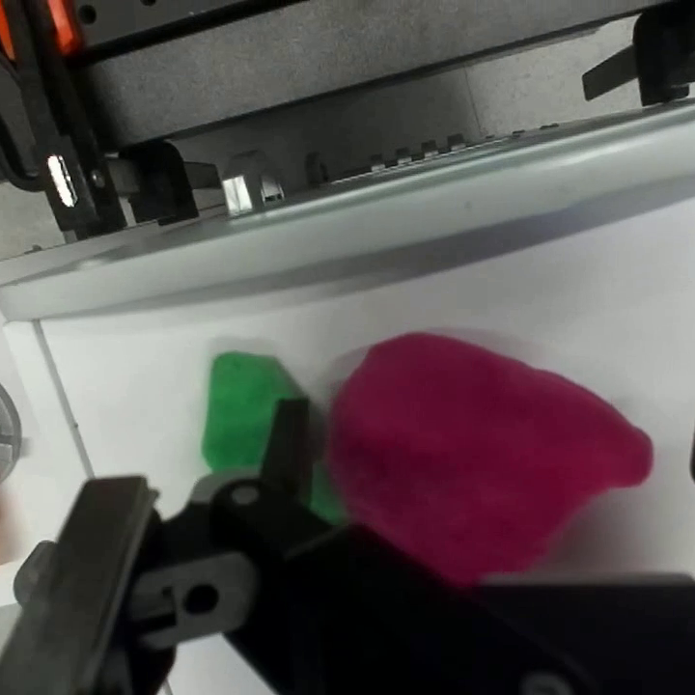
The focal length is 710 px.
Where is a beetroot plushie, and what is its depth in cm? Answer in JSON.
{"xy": [476, 454], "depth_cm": 14.6}
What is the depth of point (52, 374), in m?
0.192
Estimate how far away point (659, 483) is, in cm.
19.1
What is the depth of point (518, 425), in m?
0.146
